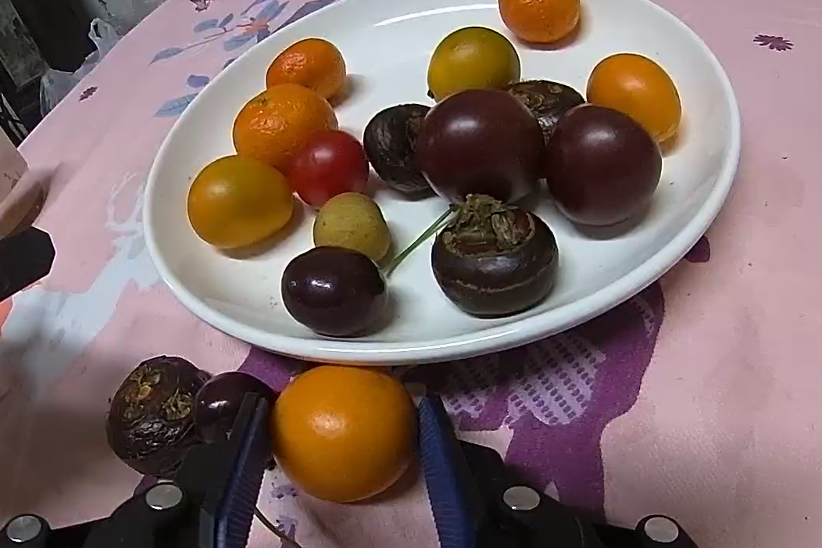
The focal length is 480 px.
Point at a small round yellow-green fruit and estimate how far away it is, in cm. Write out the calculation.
Position in the image: (352, 220)
Endpoints: (317, 213), (390, 234)
Span in pixels = √((390 − 317)² + (234 − 213)²) = 76 px
Actual span ≈ 2.5 cm
Depth = focal length × actual span / span in pixels = 480 × 2.5 / 76 = 15.8 cm
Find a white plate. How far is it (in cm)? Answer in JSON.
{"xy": [387, 30], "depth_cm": 26.0}
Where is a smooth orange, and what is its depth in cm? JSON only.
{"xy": [343, 424], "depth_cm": 11.0}
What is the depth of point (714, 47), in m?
0.18
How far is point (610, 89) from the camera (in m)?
0.14
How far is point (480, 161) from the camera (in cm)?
13.6
